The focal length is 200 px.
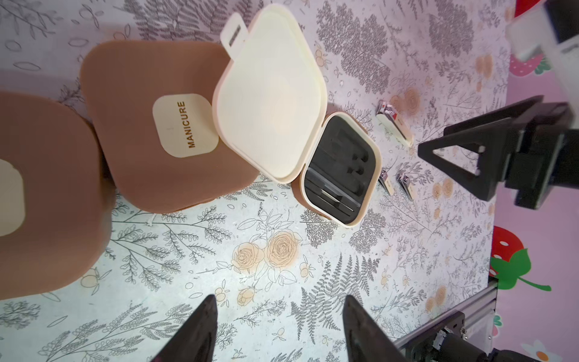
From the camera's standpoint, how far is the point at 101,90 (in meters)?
0.121

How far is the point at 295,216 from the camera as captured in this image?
0.730 ft

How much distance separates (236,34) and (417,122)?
0.296m

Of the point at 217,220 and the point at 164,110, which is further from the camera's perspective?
the point at 217,220

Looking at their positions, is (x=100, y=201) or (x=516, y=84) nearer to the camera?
(x=100, y=201)

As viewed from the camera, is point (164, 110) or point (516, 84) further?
point (516, 84)

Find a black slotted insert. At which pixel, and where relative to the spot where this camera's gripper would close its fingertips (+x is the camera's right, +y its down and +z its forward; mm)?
(342, 156), offset (67, -83, 133)

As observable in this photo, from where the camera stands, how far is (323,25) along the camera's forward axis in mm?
217

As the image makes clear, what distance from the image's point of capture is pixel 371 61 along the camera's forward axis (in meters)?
0.254

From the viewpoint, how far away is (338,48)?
0.228 m

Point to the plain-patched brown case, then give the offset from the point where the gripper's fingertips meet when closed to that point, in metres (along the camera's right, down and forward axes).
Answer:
(46, 218), offset (-0.133, -0.034, 0.018)

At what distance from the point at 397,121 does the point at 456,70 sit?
0.200 meters

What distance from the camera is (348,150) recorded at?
0.233 m

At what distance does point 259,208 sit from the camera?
0.663ft

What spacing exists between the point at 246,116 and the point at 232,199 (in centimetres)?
7.5

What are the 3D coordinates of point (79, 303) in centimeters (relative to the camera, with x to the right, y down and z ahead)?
(-14.5, 7.7, 14.4)

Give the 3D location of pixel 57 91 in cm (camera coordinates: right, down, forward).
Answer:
(-14.4, -5.8, 12.9)

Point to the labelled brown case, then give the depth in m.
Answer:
(131, 94), 0.127 m

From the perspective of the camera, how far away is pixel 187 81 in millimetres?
140

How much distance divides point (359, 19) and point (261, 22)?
0.551 feet
